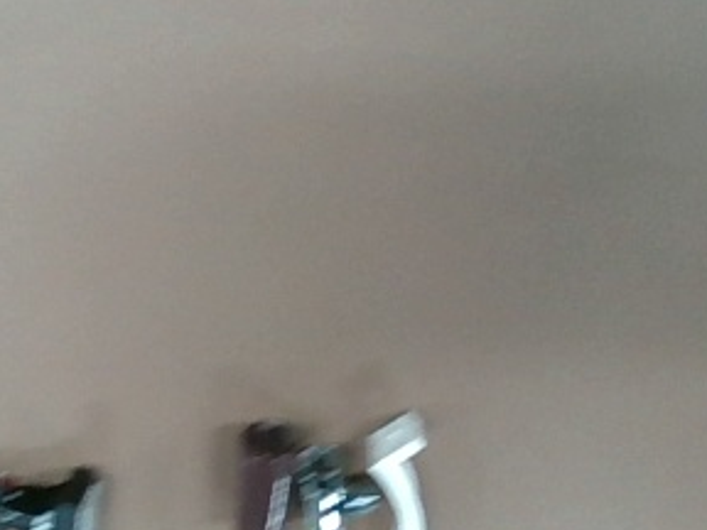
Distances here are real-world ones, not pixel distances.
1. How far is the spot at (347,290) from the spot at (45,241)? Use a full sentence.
The Euclidean distance from the spot at (347,290) to the spot at (45,241) measures 5.5 in.
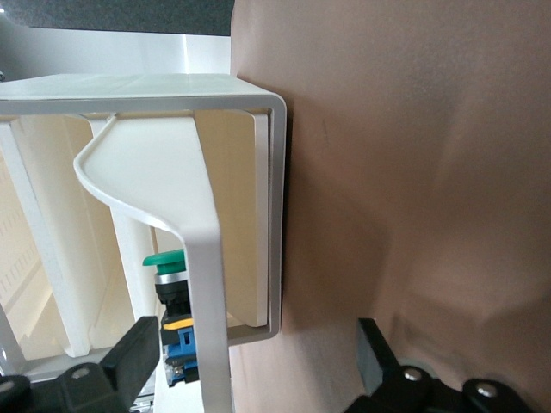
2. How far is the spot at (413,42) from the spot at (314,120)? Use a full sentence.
The Euclidean distance from the spot at (413,42) to the spot at (314,120) measures 4.6 in.
